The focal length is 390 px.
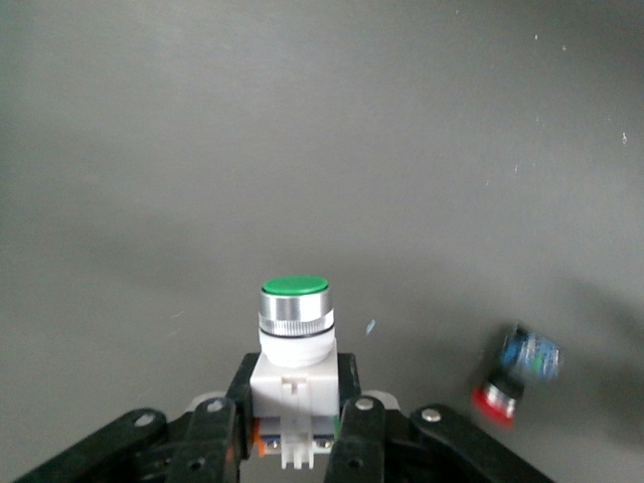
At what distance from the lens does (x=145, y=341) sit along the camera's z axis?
13.71 inches

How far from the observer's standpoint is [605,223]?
12.52 inches

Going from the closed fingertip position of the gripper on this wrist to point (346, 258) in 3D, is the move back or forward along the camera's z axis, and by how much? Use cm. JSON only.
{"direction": "forward", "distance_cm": 16.3}

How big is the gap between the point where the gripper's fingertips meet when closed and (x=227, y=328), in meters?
0.195

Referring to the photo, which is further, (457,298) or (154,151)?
(457,298)

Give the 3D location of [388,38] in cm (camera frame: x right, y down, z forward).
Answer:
(4.8, -15.5, 28.9)

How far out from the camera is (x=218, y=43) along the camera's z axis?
291mm

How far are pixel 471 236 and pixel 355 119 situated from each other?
135mm

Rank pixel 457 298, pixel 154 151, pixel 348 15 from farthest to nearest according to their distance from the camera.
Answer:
1. pixel 457 298
2. pixel 154 151
3. pixel 348 15

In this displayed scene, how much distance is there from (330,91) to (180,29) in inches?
4.75

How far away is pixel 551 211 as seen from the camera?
12.45 inches

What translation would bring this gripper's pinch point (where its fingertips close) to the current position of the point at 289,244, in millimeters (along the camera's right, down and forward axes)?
(-19, -64, 161)

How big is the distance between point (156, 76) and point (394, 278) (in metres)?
0.248

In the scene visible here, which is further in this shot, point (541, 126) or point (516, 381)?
point (516, 381)

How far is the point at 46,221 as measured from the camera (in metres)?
0.325

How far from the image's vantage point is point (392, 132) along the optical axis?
0.998ft

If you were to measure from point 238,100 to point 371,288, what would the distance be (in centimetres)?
18.6

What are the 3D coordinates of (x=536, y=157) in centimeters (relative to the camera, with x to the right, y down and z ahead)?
(16.8, -7.0, 30.7)

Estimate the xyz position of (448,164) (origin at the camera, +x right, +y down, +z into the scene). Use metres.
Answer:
(0.098, -0.065, 0.309)

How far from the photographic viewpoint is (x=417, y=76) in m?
0.295

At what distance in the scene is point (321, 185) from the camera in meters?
0.314

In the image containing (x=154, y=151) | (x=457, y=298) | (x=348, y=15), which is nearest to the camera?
(x=348, y=15)

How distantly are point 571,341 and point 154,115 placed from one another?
400 mm

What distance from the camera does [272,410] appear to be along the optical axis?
0.449ft

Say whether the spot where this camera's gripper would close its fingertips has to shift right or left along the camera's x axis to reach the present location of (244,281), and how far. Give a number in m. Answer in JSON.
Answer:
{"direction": "left", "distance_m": 0.059}

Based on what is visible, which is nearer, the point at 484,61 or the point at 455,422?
the point at 455,422

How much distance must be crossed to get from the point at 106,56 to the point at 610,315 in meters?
0.465
